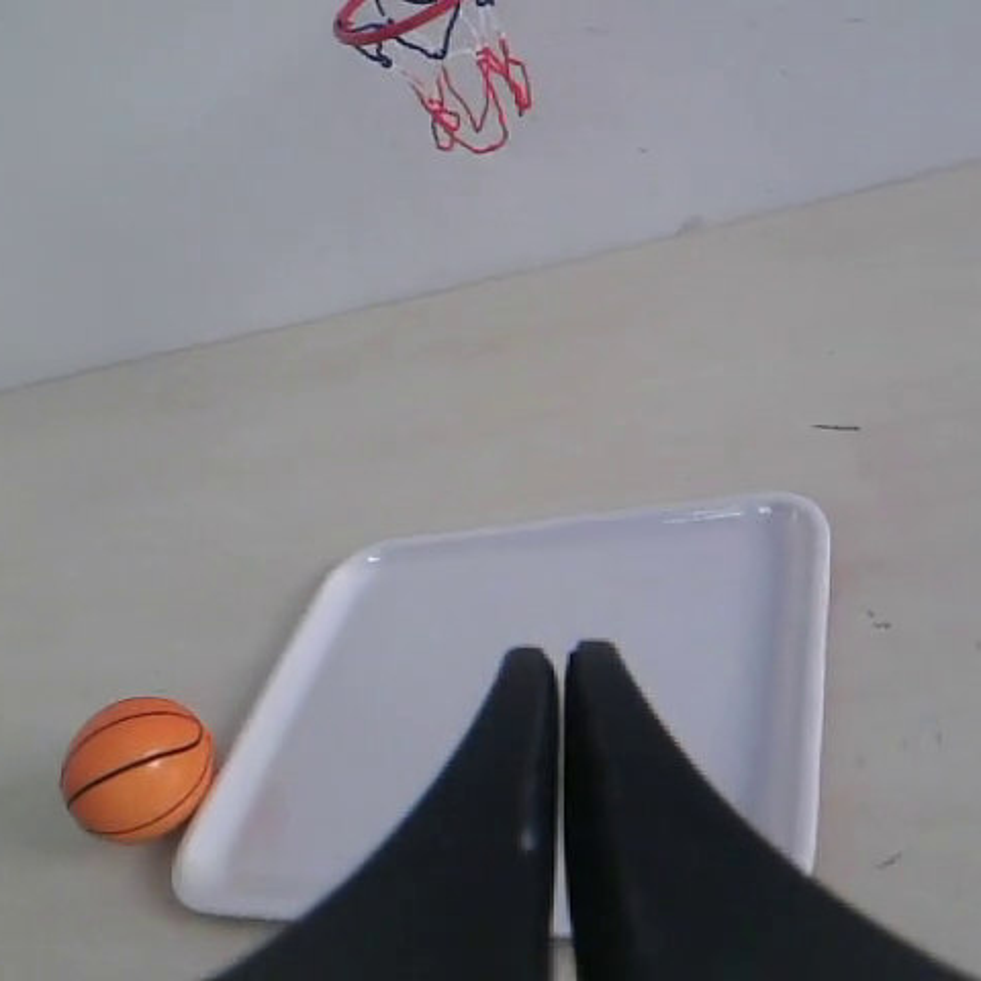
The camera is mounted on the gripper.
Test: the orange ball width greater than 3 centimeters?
yes
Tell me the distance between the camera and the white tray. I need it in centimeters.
The white tray appears at a camera distance of 36.5 centimeters.
